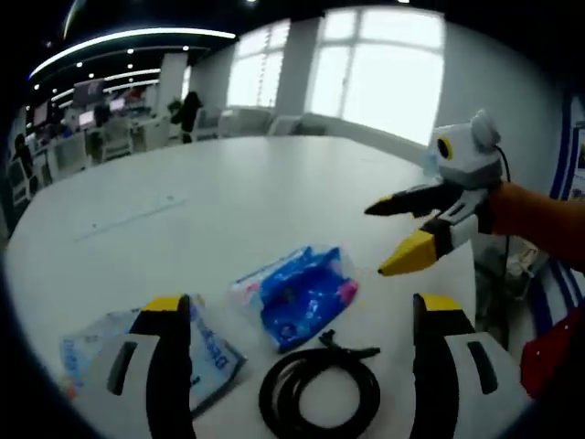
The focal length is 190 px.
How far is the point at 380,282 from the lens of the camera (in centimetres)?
25.6

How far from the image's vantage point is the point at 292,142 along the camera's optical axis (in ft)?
3.646

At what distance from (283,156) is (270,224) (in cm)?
49.2

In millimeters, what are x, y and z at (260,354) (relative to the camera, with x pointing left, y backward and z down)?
(38, -148, 134)

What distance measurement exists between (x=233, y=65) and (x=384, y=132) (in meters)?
3.621

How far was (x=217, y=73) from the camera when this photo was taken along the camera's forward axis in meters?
3.607

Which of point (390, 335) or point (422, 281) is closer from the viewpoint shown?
point (390, 335)

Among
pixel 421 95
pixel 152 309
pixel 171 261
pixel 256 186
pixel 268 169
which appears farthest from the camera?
pixel 421 95

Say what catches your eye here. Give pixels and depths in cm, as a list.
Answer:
- table (228, 192): 42.3 cm

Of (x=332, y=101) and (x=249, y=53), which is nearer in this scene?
(x=332, y=101)

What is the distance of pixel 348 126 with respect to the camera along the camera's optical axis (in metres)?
2.218

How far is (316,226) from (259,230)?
107 mm

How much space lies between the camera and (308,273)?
0.706ft

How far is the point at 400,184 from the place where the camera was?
735 millimetres

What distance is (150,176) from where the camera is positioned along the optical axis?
0.445 metres

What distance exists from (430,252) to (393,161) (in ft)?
4.306

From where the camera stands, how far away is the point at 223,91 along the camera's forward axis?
142.79 inches

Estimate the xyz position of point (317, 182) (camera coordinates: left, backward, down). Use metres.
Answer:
(-0.050, -0.561, -0.094)
